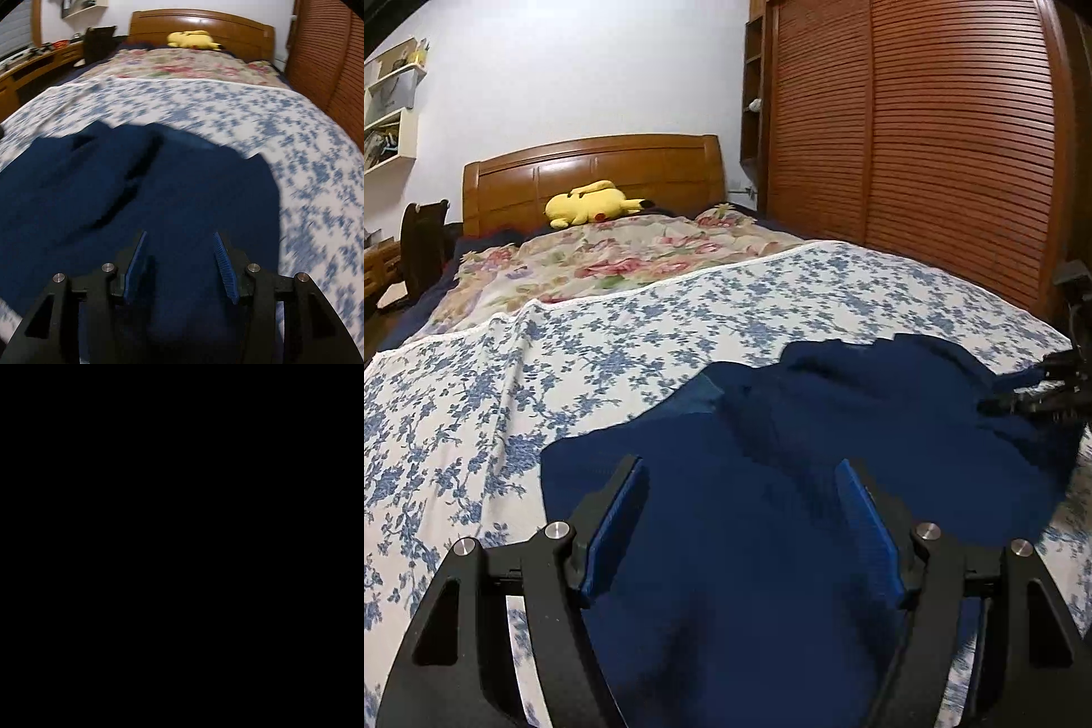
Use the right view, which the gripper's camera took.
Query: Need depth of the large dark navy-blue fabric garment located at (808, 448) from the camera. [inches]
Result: Approx. 9.7 in
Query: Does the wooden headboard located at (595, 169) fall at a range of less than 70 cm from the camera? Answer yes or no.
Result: No
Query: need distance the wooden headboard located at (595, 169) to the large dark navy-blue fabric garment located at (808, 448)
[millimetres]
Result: Approx. 1741 mm
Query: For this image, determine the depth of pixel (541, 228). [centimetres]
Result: Approx. 128.9 cm
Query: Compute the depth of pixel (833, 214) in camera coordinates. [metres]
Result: Approx. 1.201 m
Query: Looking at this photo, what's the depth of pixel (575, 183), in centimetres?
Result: Approx. 141.4 cm
